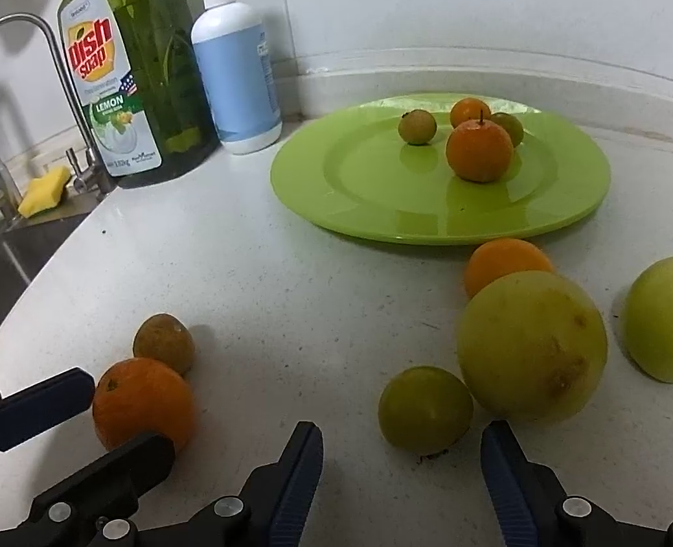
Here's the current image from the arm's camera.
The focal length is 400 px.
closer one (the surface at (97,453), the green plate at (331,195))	the surface at (97,453)
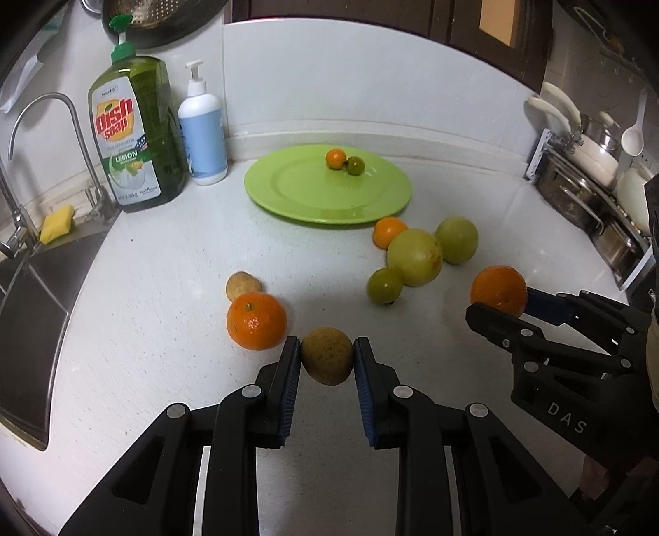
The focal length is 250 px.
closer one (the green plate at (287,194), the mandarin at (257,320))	the mandarin
